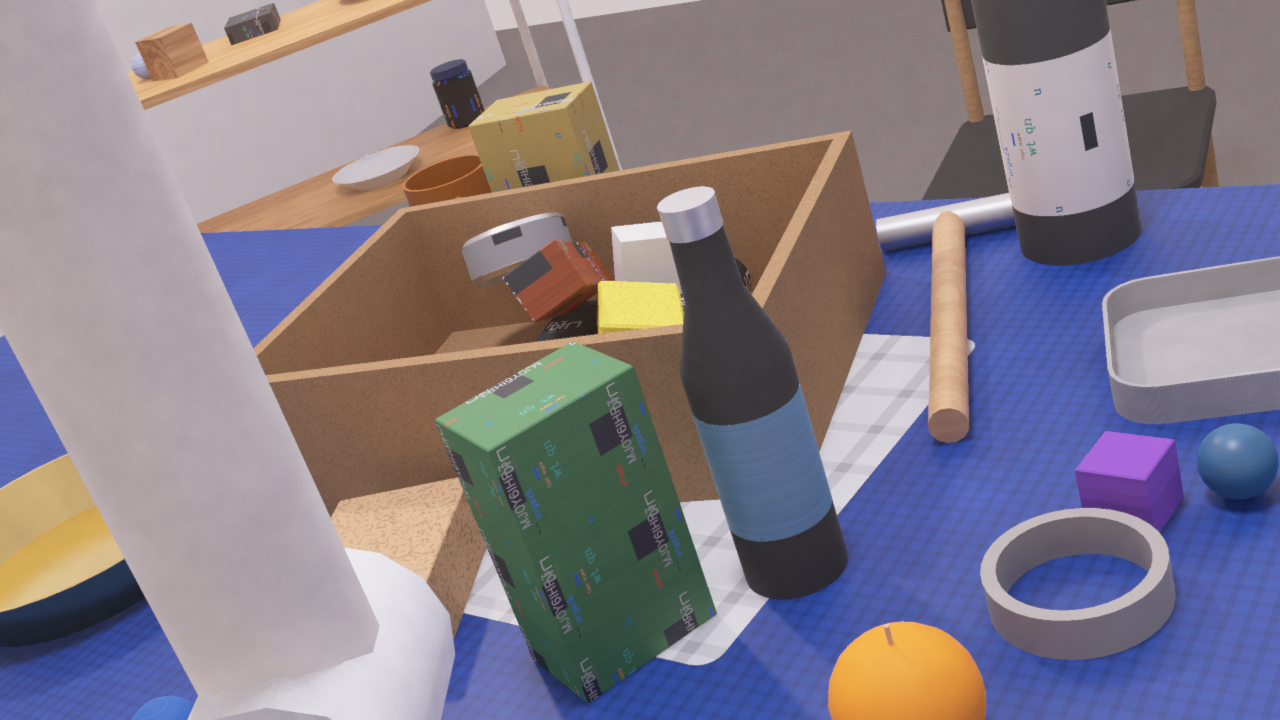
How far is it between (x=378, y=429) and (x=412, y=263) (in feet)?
0.952

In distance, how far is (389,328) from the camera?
47.19 inches

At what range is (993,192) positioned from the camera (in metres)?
2.362

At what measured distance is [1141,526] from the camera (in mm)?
736

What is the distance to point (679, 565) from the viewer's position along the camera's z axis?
79.3cm

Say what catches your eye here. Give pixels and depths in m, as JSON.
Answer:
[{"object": "box", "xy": [556, 279], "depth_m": 0.962}, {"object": "cube", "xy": [1132, 477], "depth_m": 0.750}]

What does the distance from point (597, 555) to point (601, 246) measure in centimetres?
47.7

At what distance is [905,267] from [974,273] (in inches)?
2.47

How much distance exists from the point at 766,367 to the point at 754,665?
0.517ft

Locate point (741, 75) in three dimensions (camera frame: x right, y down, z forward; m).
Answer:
(0.350, -0.980, 5.038)

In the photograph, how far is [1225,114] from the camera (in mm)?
3530

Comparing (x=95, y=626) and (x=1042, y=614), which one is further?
(x=95, y=626)

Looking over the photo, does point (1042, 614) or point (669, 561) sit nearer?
point (1042, 614)

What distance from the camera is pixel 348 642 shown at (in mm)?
491

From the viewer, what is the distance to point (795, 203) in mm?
1123

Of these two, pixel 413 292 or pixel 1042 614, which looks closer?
pixel 1042 614

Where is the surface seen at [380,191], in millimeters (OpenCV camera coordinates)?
(-392, -254, 2208)

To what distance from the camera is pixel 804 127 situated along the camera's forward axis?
4361 mm
